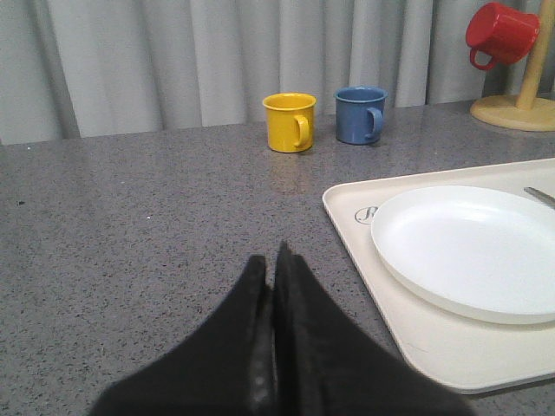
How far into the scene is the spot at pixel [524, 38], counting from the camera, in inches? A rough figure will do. roughly 23 in
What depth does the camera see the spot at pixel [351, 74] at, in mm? roughly 728 mm
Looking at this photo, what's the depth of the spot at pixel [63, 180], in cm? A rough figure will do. roughly 57 cm
